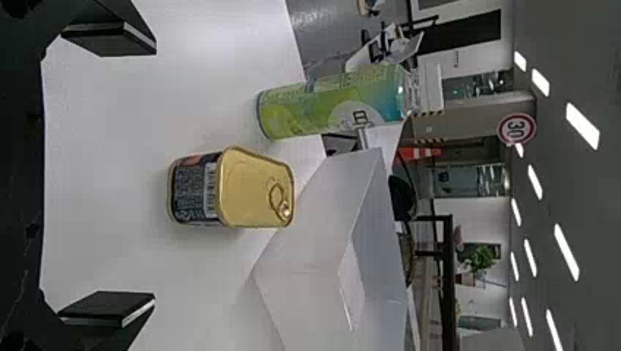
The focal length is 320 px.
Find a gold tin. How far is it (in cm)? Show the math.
Location: (232, 185)
Endpoints: (231, 146), (231, 225)
Size in pixels = 225 - 146 = 79 px
Real size ≈ 5.3 cm
Depth = focal length · real size / size in pixels = 320 · 5.3 / 79 = 21.5 cm
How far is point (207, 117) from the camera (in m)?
0.265
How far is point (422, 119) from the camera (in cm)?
732.6
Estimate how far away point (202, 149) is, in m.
0.257
